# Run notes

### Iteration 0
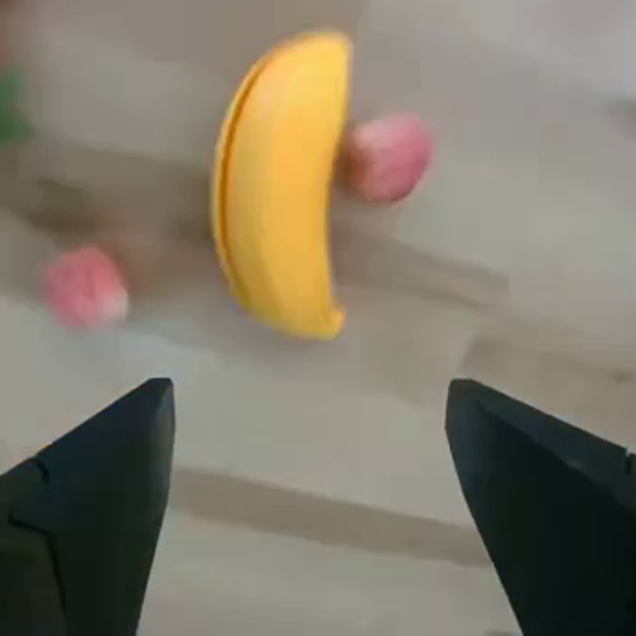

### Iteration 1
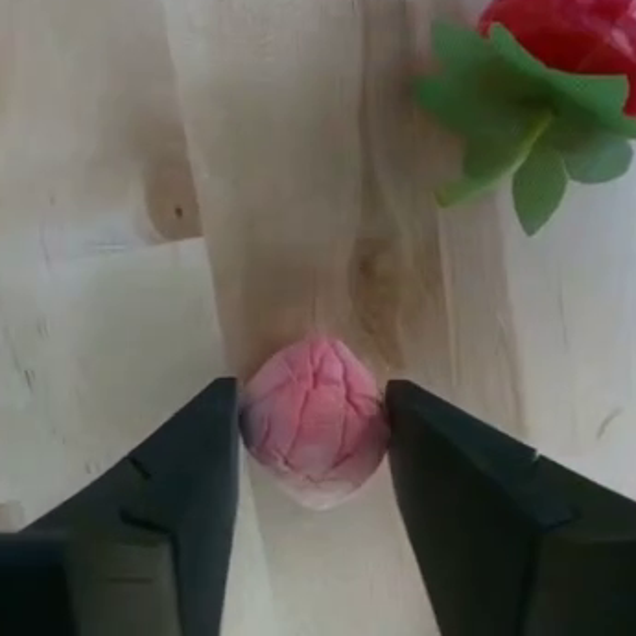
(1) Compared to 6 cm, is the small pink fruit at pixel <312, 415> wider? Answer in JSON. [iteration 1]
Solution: {"value": false}
